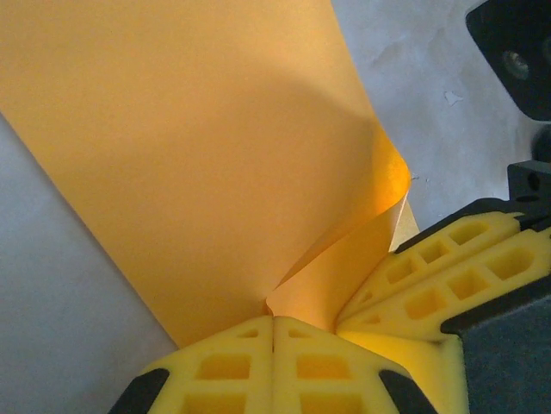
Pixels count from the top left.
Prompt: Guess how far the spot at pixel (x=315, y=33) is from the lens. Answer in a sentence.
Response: The spot at pixel (x=315, y=33) lies at roughly 4.2 inches from the camera.

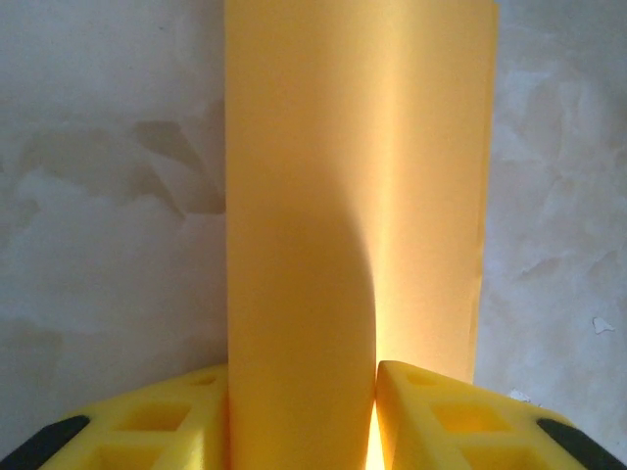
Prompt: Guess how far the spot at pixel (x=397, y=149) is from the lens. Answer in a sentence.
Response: The spot at pixel (x=397, y=149) lies at roughly 3.7 inches from the camera.

